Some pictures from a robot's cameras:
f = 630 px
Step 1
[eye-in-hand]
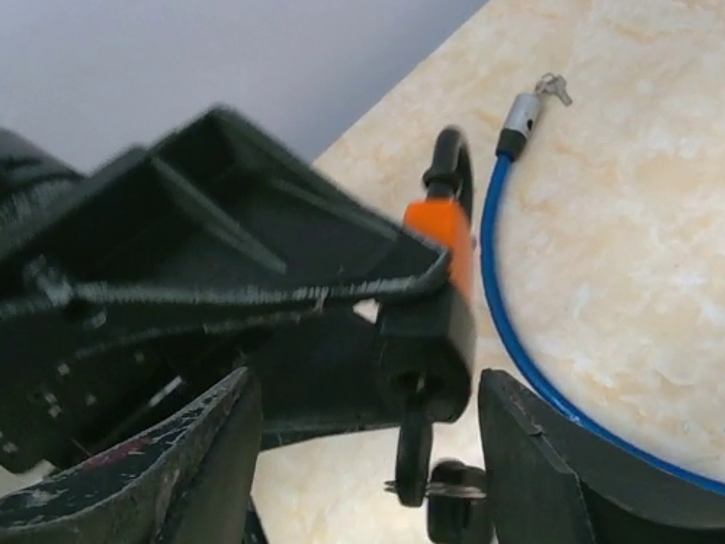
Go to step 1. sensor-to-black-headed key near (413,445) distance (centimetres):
14.8
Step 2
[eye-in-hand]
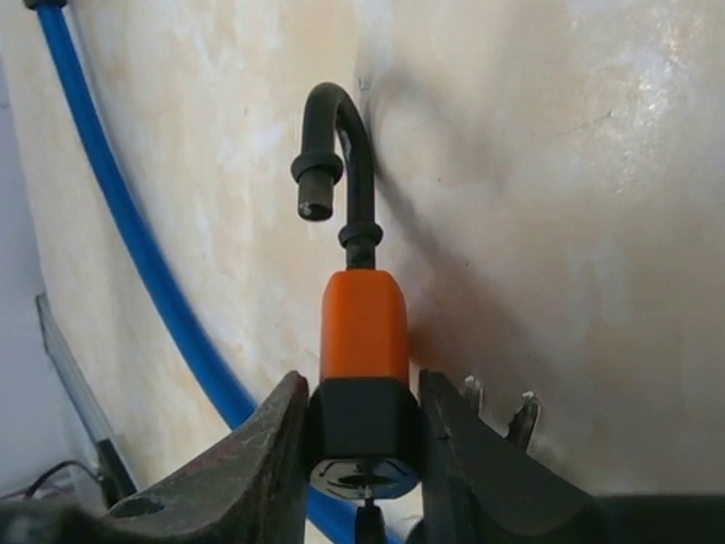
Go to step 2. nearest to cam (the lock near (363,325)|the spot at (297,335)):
lock near (363,325)
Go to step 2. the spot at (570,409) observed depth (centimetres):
12.3
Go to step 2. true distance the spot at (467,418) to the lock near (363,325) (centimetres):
3.4
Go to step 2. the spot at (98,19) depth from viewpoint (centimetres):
29.9
